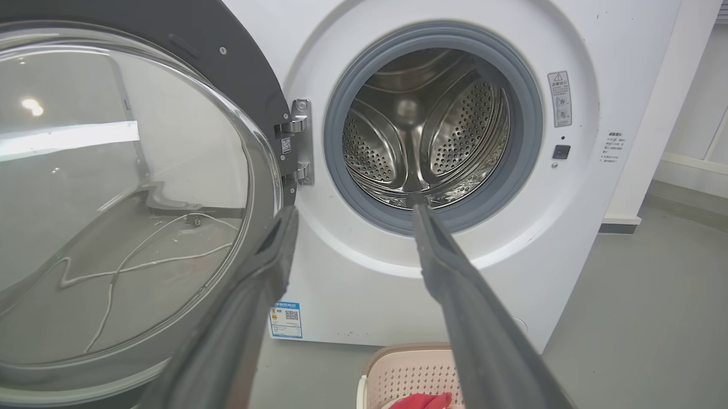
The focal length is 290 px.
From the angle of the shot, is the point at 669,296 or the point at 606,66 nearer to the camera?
the point at 606,66

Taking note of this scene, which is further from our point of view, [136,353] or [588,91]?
[588,91]

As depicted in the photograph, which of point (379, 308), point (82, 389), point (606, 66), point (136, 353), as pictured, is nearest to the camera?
point (82, 389)

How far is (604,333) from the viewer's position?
72.9 cm

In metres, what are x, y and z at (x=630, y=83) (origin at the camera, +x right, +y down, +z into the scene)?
(0.369, -0.168, 0.388)

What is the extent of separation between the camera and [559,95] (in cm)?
42.0

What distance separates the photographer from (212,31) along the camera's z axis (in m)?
0.28

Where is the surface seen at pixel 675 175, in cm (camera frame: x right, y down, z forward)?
(160.0, -14.8, 143.7)

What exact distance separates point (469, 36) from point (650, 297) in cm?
97.0

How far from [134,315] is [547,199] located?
0.59 meters

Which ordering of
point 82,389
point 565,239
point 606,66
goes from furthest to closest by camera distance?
point 565,239
point 606,66
point 82,389

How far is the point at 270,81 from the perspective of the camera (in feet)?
1.18

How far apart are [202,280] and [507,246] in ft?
1.60

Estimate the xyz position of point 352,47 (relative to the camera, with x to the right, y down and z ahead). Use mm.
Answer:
(-16, -225, 412)

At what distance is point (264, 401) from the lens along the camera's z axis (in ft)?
1.89

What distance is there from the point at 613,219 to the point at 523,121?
3.370 ft

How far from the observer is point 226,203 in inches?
13.59

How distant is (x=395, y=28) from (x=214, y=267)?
0.40m

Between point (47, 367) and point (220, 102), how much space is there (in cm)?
27.6

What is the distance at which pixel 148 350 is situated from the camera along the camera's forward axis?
0.30 meters

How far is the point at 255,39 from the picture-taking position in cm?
39.2

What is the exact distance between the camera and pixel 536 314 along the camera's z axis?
58.9cm

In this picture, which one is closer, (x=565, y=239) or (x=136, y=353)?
(x=136, y=353)
